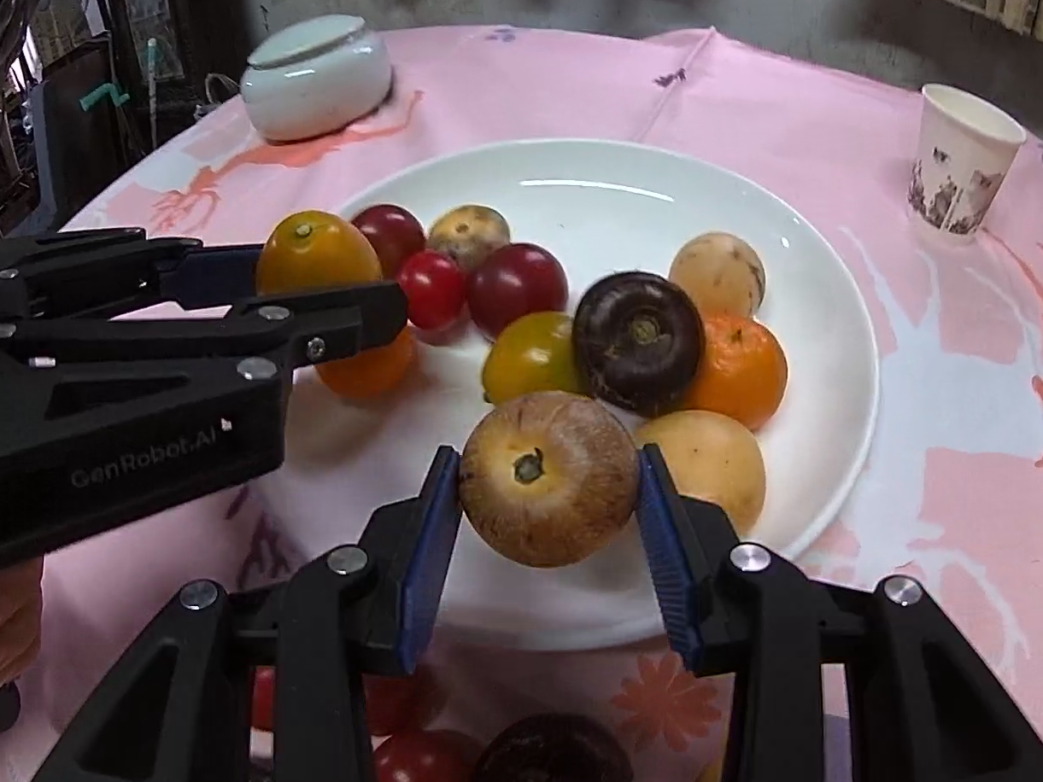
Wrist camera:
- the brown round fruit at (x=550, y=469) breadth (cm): 3.7
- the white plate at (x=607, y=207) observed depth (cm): 26.7
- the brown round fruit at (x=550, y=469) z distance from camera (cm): 10.0
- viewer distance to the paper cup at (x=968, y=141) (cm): 20.1
